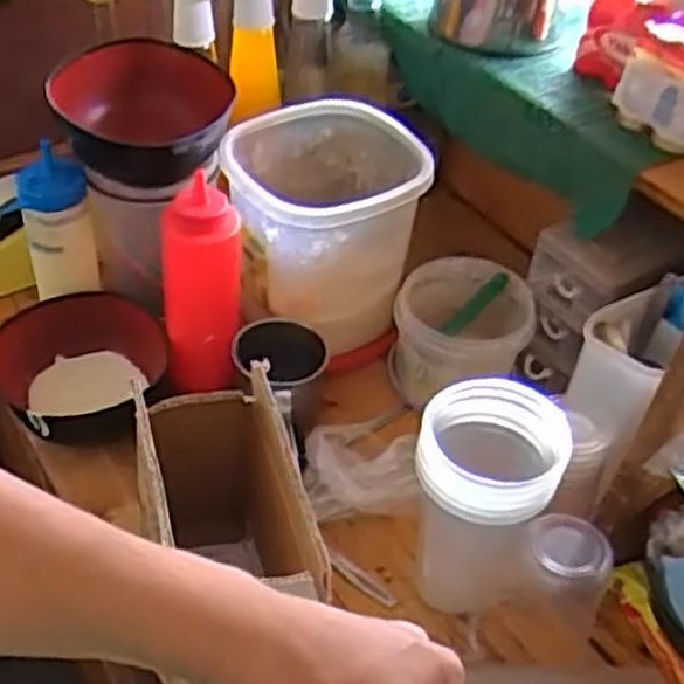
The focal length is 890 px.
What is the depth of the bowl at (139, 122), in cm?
79.4
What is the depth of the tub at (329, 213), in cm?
83.6
